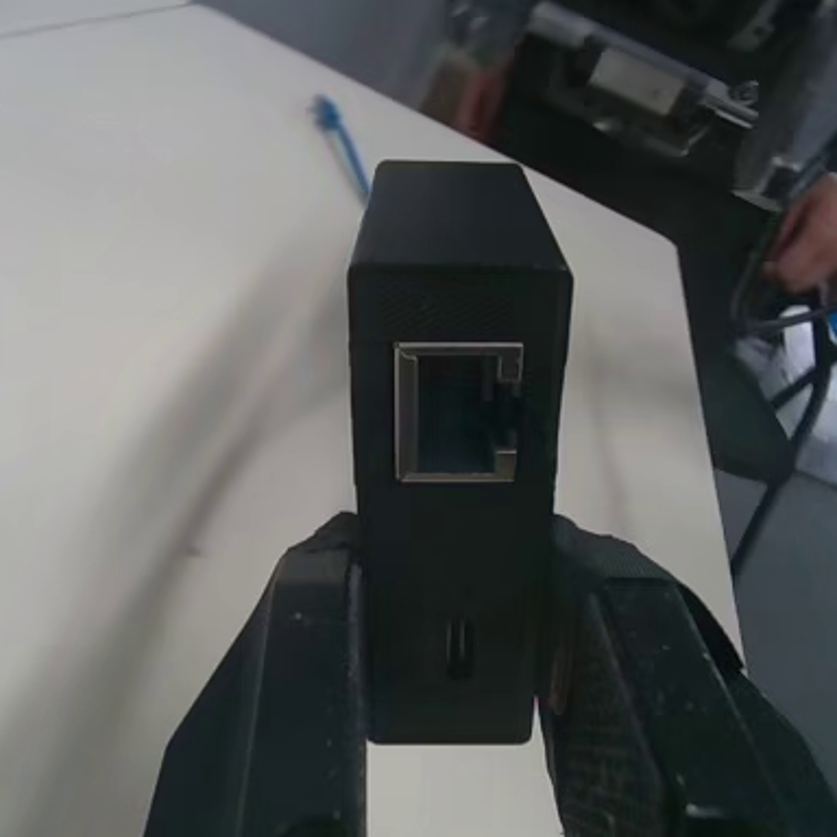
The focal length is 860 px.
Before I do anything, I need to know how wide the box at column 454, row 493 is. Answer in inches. Best guess: 0.8 inches.
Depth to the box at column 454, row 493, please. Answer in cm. 8.4 centimeters from the camera.
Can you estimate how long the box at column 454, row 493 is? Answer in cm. I'd put the box at column 454, row 493 at 7.3 centimeters.
